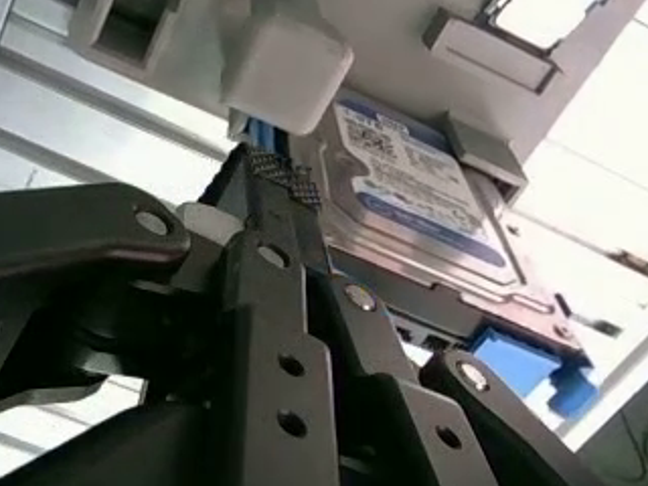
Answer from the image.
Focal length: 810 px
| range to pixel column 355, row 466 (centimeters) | 9.6 |
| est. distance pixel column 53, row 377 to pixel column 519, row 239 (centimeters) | 23.6 |
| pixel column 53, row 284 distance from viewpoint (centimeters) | 9.5 |
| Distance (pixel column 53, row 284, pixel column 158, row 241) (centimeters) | 1.8 |
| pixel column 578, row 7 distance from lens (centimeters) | 34.6 |
